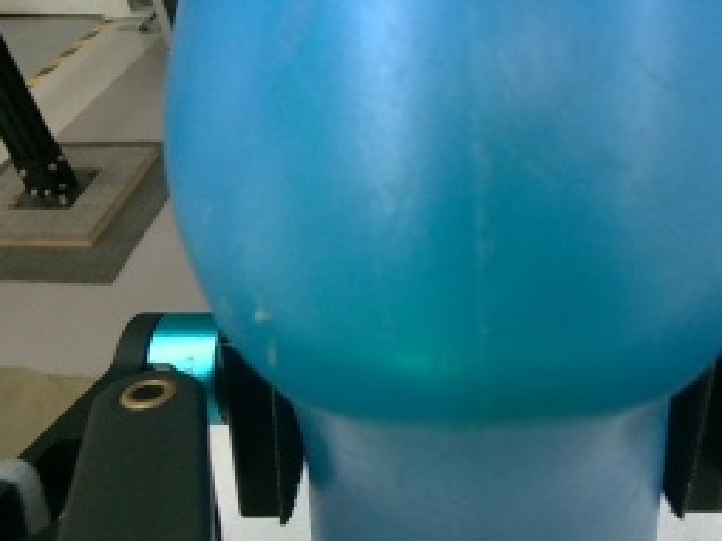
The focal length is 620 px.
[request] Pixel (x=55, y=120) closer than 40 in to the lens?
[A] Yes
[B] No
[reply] [B]
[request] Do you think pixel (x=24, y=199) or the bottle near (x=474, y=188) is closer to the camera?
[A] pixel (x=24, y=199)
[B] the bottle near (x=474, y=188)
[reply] [B]
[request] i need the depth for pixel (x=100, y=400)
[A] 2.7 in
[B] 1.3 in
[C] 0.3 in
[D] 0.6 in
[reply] [A]
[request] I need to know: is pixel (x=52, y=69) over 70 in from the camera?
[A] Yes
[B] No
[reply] [A]
